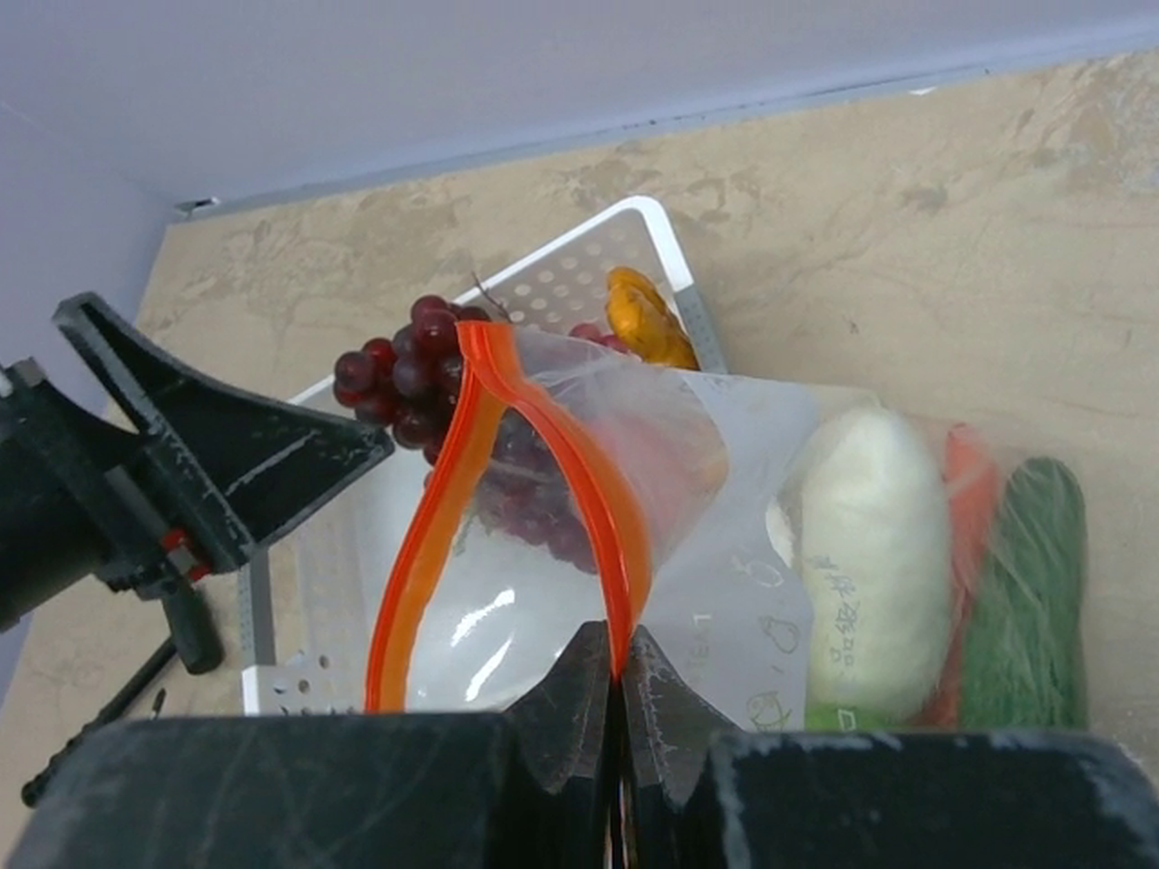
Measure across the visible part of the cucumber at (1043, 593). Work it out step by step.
True size ≈ 3.6 cm
Opposite edges: (977, 593), (1082, 593)
Size in the image = 1082 − 977 = 105 px
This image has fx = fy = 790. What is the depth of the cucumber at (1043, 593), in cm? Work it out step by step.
Depth = focal length × true size / size in the image = 790 × 3.6 / 105 = 27.1 cm
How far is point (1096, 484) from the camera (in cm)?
33.3
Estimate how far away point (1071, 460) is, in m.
0.340
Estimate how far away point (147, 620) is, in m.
0.592
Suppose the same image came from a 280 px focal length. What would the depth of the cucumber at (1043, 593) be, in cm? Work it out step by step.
Depth = focal length × true size / size in the image = 280 × 3.6 / 105 = 9.6 cm
